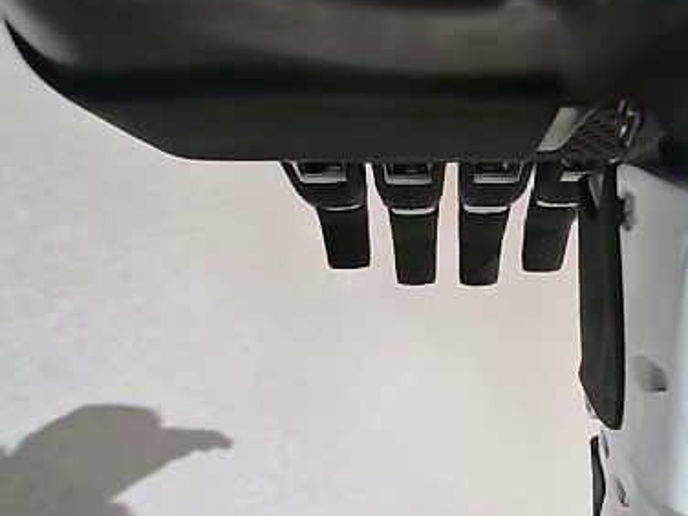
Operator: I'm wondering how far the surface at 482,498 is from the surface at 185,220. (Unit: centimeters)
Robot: 45.5 centimeters.
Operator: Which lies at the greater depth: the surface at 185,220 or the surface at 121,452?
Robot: The surface at 185,220.
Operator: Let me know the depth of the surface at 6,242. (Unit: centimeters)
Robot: 56.8 centimeters.
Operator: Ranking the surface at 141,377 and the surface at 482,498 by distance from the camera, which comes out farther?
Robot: The surface at 482,498.
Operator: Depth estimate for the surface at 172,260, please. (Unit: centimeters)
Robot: 63.2 centimeters.
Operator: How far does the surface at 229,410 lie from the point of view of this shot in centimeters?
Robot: 58.4 centimeters.
